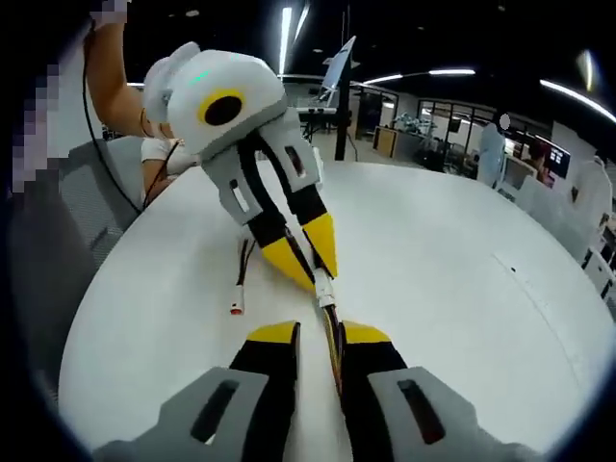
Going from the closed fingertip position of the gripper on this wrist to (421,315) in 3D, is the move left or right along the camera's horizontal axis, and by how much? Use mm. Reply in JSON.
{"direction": "right", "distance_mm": 87}

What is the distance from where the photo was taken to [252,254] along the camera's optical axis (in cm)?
21.2

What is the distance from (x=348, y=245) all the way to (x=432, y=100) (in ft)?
22.199

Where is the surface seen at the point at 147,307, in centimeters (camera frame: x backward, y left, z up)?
(-13.1, 15.5, -7.0)

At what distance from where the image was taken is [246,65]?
78 millimetres

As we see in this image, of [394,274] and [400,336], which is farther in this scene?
[394,274]

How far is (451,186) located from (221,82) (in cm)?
67.7

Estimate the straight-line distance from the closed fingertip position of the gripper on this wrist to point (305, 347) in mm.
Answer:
34

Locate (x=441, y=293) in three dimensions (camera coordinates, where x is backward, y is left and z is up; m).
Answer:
(-0.178, -0.135, -0.065)

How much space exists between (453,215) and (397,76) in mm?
5721

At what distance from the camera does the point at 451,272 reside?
0.672 feet

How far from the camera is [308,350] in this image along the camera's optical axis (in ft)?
0.420

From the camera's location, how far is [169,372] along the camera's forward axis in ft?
0.297

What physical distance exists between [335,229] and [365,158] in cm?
394.2

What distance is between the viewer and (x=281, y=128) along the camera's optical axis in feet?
0.433

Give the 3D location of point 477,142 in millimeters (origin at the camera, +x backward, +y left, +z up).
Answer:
(-3400, -4044, 2208)

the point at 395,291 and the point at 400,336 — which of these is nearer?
the point at 400,336

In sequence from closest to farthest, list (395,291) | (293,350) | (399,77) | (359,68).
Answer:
(293,350) → (395,291) → (399,77) → (359,68)

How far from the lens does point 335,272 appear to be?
0.502 feet

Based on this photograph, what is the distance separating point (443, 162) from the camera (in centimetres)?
375.4

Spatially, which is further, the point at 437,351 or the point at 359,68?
the point at 359,68

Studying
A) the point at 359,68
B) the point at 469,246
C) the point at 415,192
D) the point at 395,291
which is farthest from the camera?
the point at 359,68

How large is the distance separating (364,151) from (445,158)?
78.09 inches

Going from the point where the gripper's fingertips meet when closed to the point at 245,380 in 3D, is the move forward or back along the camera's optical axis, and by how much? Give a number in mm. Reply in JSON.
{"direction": "back", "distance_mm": 73}

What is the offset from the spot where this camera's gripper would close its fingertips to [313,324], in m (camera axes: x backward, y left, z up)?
(-0.020, 0.012, -0.017)

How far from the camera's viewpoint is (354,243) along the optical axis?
24.2 cm

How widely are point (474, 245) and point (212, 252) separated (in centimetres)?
38.3
